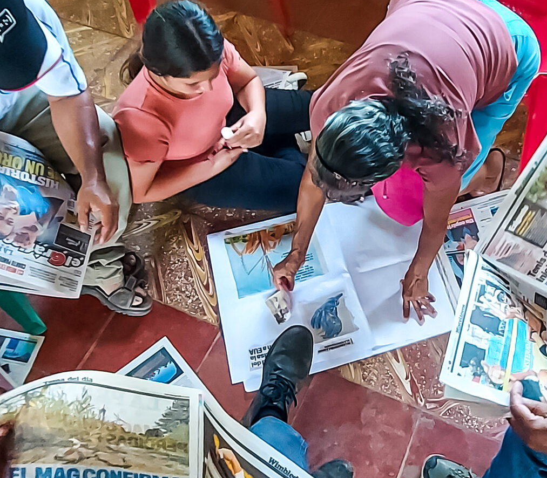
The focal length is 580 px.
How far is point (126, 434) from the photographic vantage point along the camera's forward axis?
2.33ft

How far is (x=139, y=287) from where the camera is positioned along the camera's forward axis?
1.29 m

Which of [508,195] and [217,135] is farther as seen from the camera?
[217,135]

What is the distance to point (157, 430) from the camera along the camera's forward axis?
28.4 inches

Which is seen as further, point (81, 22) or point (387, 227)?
point (81, 22)

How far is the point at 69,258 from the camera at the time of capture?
41.7 inches

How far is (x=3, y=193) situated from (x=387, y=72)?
634 millimetres

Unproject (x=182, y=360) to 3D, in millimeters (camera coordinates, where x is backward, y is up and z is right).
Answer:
(-1212, -251, -187)

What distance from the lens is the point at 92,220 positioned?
1.06 m

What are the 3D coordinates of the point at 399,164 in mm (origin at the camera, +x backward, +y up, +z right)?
(-806, 105, 179)

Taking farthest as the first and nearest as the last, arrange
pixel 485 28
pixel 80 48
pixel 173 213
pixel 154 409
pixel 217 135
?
pixel 80 48 → pixel 173 213 → pixel 217 135 → pixel 485 28 → pixel 154 409

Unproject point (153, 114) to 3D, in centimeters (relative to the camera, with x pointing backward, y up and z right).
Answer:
(-98, 21, -20)

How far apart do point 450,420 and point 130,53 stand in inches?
49.9

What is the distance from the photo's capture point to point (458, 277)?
1226 mm

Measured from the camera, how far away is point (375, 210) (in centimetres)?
130

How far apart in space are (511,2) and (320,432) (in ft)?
3.41

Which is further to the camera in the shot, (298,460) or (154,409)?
(298,460)

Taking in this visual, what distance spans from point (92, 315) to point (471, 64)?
0.93m

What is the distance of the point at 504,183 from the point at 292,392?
0.70 m

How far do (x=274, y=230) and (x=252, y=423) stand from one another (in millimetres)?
452

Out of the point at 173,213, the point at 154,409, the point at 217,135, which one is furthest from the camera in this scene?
the point at 173,213

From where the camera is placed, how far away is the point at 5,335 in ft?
4.12

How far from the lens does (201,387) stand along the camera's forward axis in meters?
1.03
